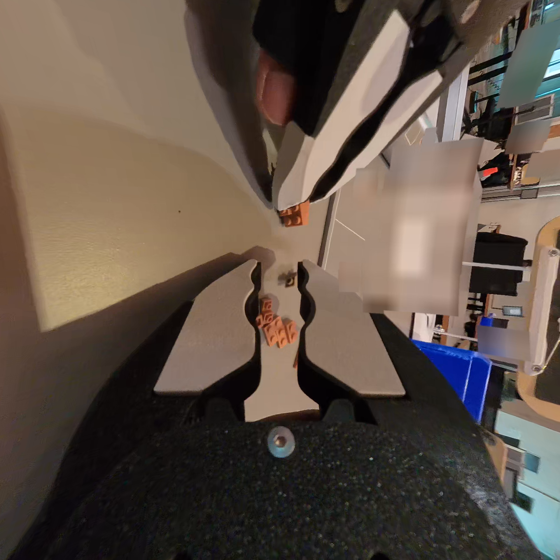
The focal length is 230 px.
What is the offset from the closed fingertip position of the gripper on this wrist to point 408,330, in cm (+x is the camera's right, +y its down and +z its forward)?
(22.1, 9.6, 26.1)

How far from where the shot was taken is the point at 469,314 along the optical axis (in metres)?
3.540

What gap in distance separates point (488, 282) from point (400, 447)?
9.136 ft

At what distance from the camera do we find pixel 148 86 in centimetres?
9.8

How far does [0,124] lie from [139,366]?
8.5 cm

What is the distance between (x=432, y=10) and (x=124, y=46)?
0.110 metres

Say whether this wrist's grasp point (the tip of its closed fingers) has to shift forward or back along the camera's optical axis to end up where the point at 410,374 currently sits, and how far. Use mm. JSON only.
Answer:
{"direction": "back", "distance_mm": 76}

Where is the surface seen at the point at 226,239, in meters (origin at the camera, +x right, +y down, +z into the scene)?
(-0.030, -0.023, 0.133)

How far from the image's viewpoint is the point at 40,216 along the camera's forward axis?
80 millimetres

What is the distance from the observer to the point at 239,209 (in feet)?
0.448

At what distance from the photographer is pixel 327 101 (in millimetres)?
83

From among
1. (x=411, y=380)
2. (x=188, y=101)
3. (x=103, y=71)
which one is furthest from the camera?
(x=188, y=101)

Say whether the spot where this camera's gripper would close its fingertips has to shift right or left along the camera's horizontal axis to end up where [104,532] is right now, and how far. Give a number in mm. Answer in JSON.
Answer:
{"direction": "left", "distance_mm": 28}

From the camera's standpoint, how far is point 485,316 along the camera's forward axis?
322.7 cm

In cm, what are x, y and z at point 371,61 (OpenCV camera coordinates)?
(3.1, -7.3, 7.9)

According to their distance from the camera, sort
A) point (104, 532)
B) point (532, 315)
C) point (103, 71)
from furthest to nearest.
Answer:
1. point (532, 315)
2. point (103, 71)
3. point (104, 532)

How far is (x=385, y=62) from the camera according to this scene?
0.083 metres

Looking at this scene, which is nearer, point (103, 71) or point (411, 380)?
point (411, 380)

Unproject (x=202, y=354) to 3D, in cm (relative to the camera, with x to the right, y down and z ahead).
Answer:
(-2.4, 2.3, 7.3)

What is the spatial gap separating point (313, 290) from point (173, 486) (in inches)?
2.95

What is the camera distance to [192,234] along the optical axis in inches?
4.66

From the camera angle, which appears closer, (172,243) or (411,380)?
(411,380)

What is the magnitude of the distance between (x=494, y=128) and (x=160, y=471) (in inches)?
192.53

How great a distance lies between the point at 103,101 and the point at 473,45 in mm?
151

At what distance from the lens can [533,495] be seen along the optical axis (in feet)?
15.764

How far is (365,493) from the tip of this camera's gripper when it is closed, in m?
0.113

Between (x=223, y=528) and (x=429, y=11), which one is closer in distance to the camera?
(x=223, y=528)
